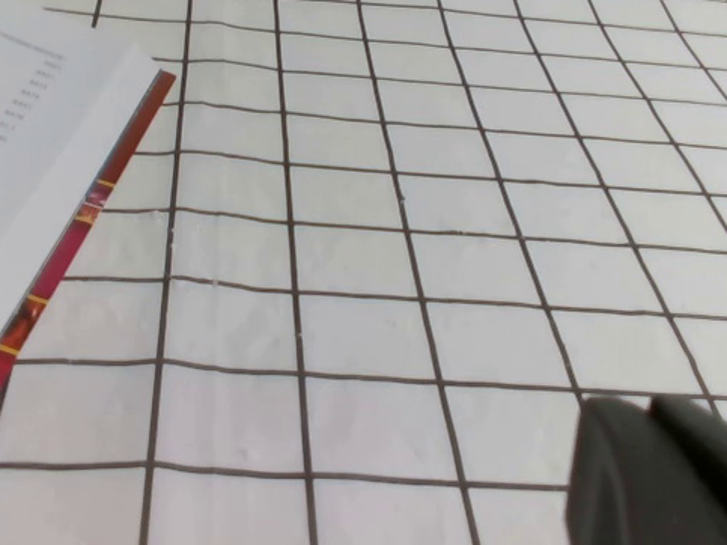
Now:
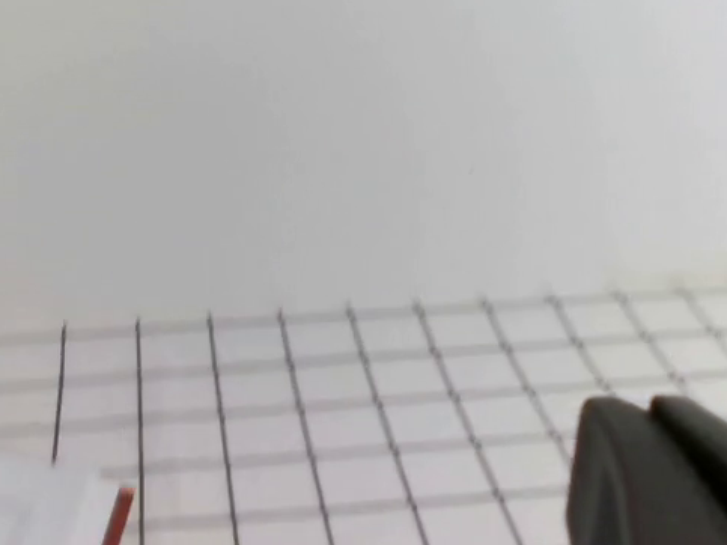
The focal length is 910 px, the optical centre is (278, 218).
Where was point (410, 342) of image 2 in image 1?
[492, 8]
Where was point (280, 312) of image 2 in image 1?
out of view
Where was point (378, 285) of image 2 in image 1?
out of view
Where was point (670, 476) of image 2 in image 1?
on the gripper
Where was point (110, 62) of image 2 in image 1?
out of view
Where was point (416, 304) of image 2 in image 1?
out of view
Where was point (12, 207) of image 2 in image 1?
out of view
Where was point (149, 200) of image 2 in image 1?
out of view
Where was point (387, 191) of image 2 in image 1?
out of view
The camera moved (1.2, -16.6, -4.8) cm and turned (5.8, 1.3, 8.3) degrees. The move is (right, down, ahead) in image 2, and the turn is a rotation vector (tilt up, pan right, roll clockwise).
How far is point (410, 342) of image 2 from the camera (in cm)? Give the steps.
Same point in image 1: (492, 8)
Lens distortion: small
Without the rotation = (492, 8) rotated by (-5.8, -1.3, -8.3) degrees = (441, 77)
Disparity in y = 77 - 342 = -265 px
Pixels from centre = 77 - 218 = -141 px
Depth = (focal length × move down - pixels from centre × move ahead) / disparity = (910 × (-16.6) - (-141) × (-4.8)) / (-265) = (-15106 - 676.8) / (-265) = -15782.8 / (-265) = 59.6 cm
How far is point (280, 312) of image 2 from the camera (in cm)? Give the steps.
Same point in image 1: out of view, so can't triangulate
Depth ≈ 62.0 cm
